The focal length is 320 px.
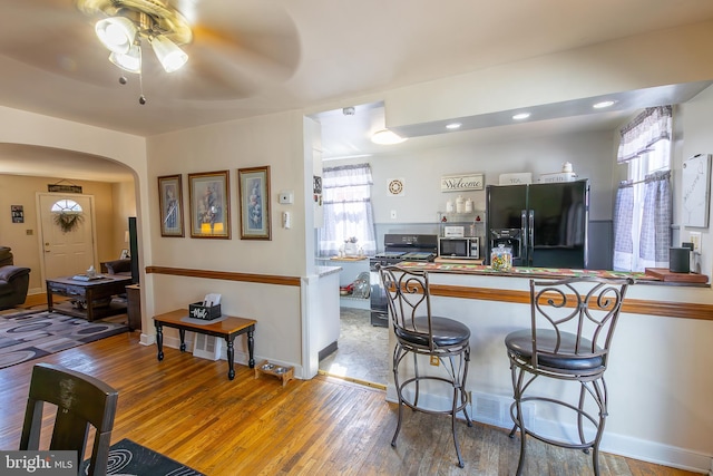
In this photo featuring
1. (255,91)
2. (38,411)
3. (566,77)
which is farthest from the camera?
(255,91)

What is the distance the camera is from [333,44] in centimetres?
177

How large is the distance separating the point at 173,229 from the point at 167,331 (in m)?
1.17

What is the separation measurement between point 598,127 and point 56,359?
6.37m

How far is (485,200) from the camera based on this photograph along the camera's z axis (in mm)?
4285

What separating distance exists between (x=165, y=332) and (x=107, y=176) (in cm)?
489

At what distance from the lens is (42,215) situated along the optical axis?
648 centimetres

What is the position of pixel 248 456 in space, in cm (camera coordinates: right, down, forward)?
(-65, 131, 194)

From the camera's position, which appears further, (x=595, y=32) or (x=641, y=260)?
(x=641, y=260)

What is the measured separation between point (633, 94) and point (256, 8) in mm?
2068

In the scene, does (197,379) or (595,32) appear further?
(197,379)

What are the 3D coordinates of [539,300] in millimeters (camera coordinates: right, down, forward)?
(1127, 384, 1985)

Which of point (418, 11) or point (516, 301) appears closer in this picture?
point (418, 11)

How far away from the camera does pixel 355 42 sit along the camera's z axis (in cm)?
177

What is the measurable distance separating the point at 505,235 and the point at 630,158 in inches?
52.1

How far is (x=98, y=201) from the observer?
24.4 feet

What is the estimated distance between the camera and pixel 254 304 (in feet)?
10.3

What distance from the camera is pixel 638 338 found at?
74.6 inches

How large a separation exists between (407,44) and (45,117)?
3.24 meters

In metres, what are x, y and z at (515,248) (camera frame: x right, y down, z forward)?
(1.81, 0.11, 3.67)

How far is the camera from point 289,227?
2.92 metres

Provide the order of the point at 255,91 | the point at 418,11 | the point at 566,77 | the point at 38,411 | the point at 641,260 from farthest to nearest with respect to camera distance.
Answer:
the point at 641,260 → the point at 255,91 → the point at 566,77 → the point at 418,11 → the point at 38,411

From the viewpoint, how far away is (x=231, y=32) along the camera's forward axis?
5.34 feet
